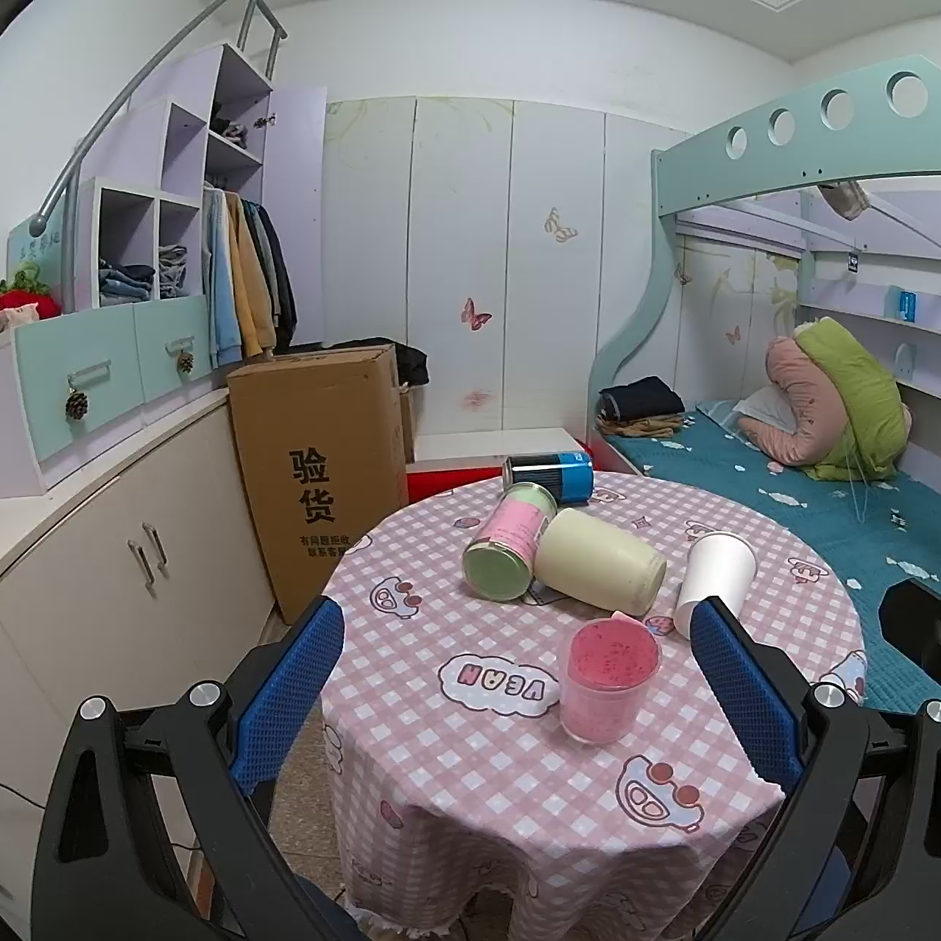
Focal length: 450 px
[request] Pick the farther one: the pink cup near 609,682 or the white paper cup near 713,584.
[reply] Probably the white paper cup.
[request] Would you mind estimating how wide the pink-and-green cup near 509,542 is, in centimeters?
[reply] Something like 5.5 cm.
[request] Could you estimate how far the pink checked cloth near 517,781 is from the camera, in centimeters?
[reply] About 24.0 cm from the camera.
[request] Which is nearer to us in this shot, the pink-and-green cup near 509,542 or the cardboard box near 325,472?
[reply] Should be the pink-and-green cup.
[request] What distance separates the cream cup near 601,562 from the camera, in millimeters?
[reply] 378 mm.
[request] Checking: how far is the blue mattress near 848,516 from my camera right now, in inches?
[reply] The depth is 43.5 in.
